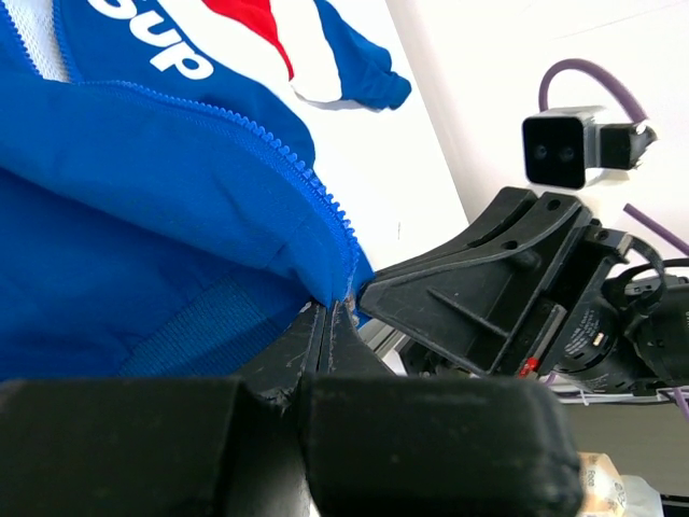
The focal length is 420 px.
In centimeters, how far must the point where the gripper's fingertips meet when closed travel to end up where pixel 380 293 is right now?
4.5

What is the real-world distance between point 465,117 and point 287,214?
2.145 ft

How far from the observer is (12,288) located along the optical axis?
0.565ft

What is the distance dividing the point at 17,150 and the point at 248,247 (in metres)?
0.09

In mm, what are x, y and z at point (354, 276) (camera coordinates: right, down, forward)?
(4, 6, 186)

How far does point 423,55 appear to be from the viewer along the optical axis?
0.72m

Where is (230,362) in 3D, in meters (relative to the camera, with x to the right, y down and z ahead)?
(-0.048, 0.042, 0.179)

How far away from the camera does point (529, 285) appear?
0.21m

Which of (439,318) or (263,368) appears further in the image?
(439,318)

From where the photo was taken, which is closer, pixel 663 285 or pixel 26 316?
pixel 26 316

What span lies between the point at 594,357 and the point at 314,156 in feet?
0.95

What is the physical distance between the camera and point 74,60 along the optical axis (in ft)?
0.80

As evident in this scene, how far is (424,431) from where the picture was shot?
1.24 inches

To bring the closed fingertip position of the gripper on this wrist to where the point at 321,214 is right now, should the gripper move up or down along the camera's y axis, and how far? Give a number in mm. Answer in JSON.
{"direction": "up", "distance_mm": 32}

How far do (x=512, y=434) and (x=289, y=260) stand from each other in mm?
127

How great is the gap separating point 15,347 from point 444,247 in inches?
7.75

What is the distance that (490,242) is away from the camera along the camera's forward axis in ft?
0.70

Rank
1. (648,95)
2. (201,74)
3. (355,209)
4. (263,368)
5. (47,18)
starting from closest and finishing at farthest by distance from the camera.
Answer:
(263,368) → (47,18) → (201,74) → (355,209) → (648,95)

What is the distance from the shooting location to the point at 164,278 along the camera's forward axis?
0.624ft

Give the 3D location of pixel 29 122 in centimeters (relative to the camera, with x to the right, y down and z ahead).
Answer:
(-11.3, -5.0, 15.0)

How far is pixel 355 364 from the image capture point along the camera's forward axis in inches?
3.46

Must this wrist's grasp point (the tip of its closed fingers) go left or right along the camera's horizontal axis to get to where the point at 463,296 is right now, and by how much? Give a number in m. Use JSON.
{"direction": "right", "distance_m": 0.065}

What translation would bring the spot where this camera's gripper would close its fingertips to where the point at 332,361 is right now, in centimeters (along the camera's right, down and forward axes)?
(0.3, 0.4, -6.0)

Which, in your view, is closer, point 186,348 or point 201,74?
point 186,348

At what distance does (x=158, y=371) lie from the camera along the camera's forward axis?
184 millimetres

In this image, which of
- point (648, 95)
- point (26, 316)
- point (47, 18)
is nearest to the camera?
point (26, 316)

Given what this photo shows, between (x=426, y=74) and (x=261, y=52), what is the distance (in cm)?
43.9
